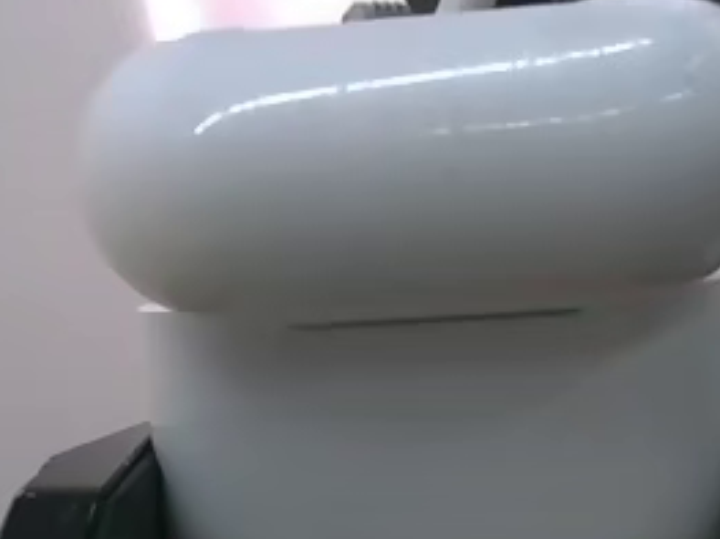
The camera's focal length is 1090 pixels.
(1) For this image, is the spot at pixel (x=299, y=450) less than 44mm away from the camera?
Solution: nope
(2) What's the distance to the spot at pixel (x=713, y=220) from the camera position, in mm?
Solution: about 73mm
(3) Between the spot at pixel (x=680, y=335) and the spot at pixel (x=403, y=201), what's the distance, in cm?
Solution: about 2.6cm
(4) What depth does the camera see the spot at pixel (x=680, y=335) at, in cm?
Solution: about 8.3cm
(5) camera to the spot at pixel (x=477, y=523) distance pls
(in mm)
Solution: about 85mm
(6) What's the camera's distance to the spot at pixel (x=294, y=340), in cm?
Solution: about 8.5cm
